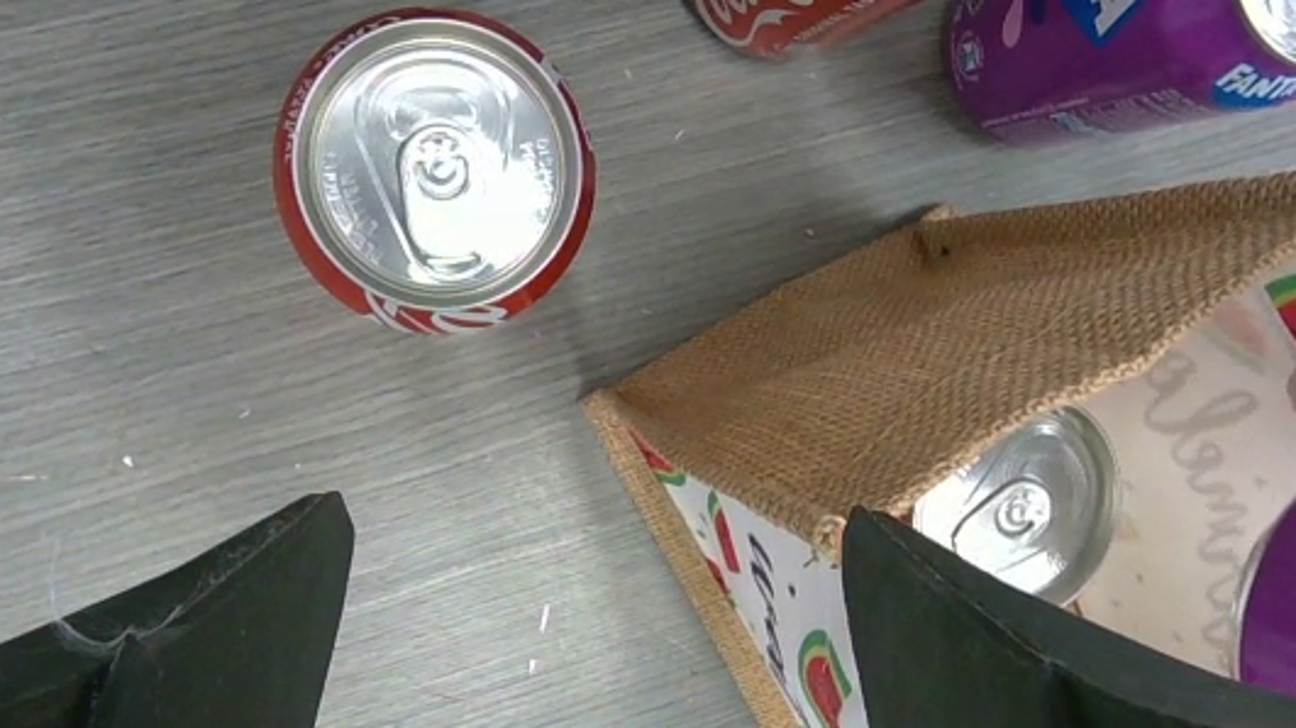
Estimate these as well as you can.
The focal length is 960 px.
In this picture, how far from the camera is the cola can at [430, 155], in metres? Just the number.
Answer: 0.179
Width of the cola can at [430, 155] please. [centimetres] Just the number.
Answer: 6.0
